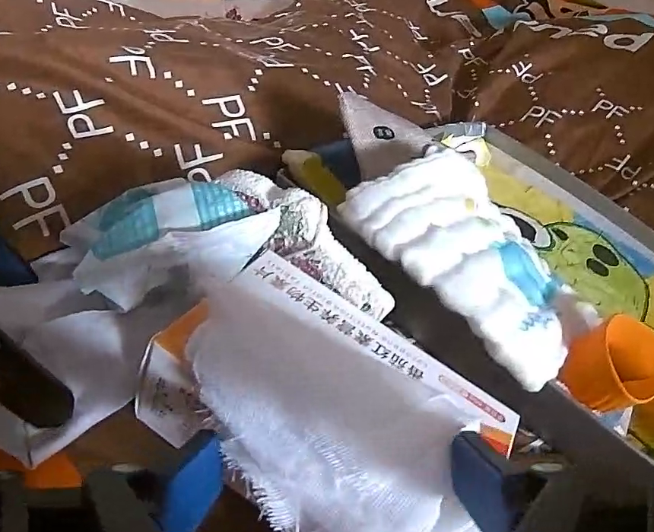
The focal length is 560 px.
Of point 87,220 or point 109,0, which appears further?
point 109,0

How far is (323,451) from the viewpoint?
0.142 meters

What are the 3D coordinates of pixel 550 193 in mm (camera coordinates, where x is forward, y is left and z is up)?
(471, -197, 66)

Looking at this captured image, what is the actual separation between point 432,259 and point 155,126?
179 millimetres

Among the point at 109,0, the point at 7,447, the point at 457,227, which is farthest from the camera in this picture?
the point at 109,0

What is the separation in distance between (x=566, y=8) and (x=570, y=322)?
844mm

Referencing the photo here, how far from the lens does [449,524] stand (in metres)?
0.133

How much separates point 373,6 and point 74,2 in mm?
381

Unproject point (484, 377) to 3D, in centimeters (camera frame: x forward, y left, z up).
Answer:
(23.6, -6.8, -4.8)

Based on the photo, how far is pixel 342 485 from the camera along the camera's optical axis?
0.451ft

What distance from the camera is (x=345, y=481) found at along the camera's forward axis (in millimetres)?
138

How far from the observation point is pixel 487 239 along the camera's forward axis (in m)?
0.256

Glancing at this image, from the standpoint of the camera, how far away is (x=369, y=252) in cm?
25.4

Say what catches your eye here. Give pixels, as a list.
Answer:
- orange-and-white box (353, 328)

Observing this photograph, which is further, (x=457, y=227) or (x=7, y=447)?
(x=457, y=227)

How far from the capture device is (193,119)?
336mm

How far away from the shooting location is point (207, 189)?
211 mm
